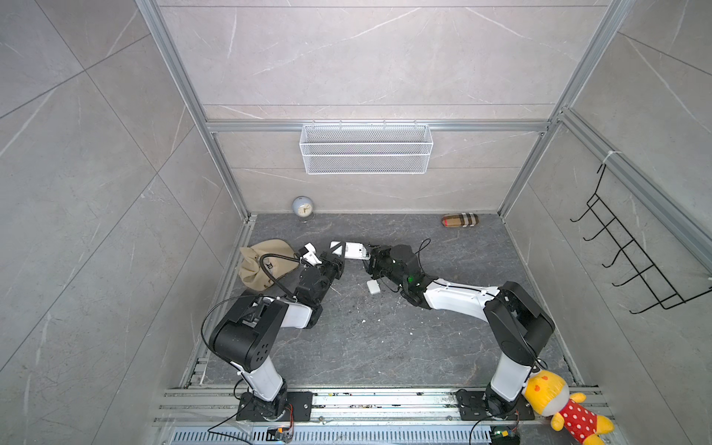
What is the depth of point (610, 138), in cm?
74.8
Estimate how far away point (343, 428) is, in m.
0.721
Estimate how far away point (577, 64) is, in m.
0.808
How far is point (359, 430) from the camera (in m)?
0.720
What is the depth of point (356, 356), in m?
0.840
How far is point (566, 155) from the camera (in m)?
0.900
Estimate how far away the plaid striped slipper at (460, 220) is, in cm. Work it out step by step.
True size ~ 16.0 cm
Edges: (441, 220), (478, 220)
Size in pixels = 478 - 441 = 37 px
Focal length ~ 270 px
Depth = focal length * true size / size in pixels = 270 * 16.0 / 37 = 116.8 cm
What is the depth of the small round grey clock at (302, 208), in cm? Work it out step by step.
True size ~ 12.2 cm
Edges: (302, 194), (302, 222)
Size in pixels = 222 - 194 = 28 px
Depth = focal length * true size / size in pixels = 270 * 12.2 / 28 = 117.6 cm
